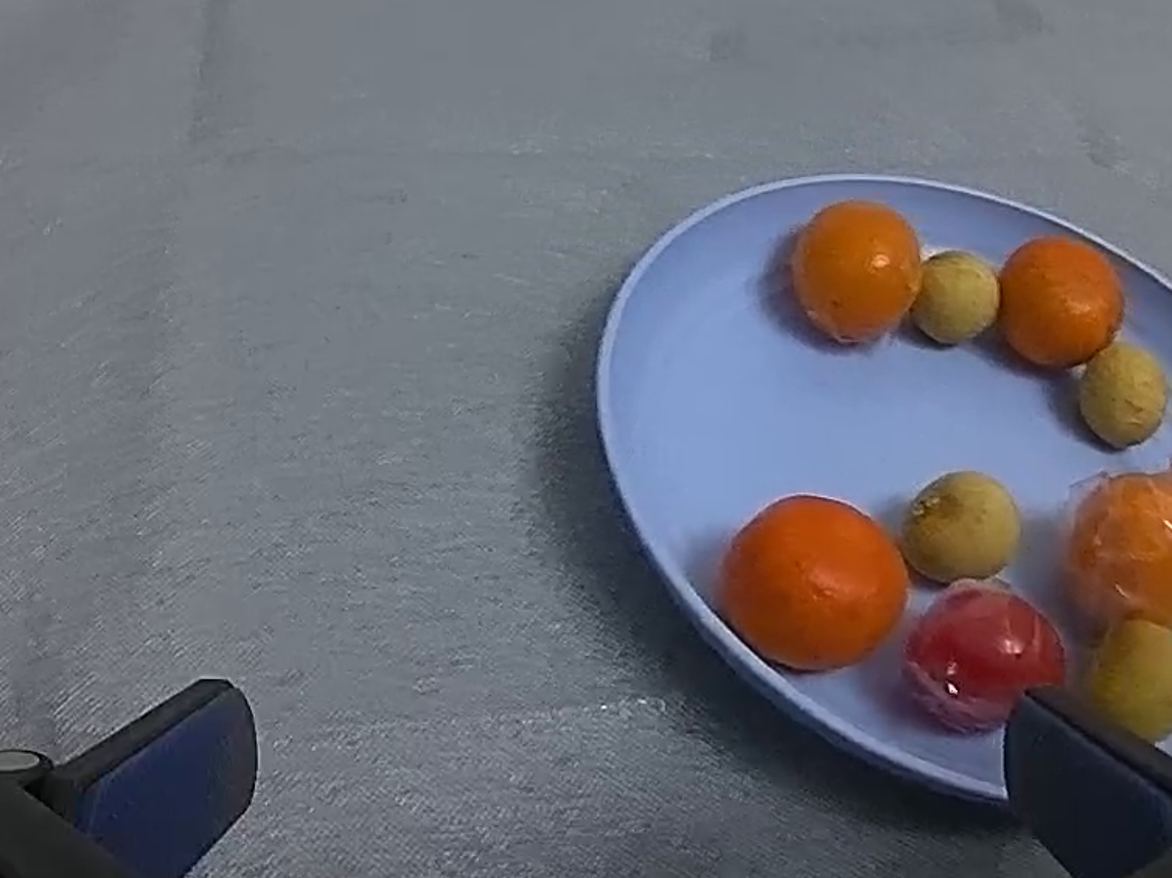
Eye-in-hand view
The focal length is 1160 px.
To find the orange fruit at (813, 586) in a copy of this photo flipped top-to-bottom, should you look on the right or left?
right
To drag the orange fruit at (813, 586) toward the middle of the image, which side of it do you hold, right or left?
left
